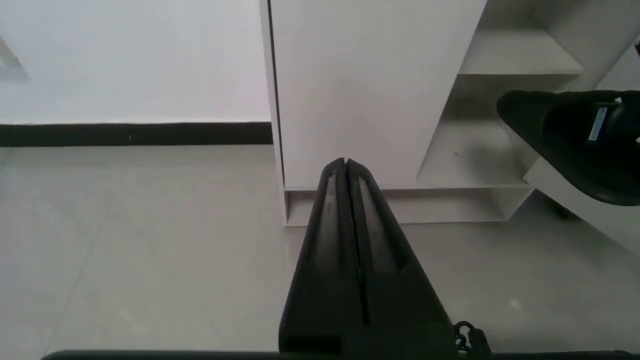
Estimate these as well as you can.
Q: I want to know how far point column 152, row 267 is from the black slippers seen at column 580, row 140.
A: about 64.9 cm
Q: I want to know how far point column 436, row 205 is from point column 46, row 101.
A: about 82.0 cm
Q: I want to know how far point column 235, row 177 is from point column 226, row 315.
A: about 28.3 cm
